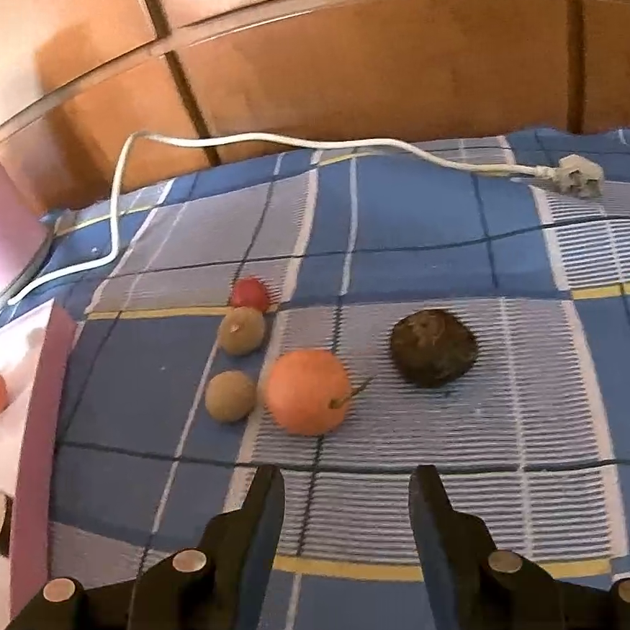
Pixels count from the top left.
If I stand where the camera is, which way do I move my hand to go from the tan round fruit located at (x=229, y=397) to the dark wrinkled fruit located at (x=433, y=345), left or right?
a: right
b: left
a
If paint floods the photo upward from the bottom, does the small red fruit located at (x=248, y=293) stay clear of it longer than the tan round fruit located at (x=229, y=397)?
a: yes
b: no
a
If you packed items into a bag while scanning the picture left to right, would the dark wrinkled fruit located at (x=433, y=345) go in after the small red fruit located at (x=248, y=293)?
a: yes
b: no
a
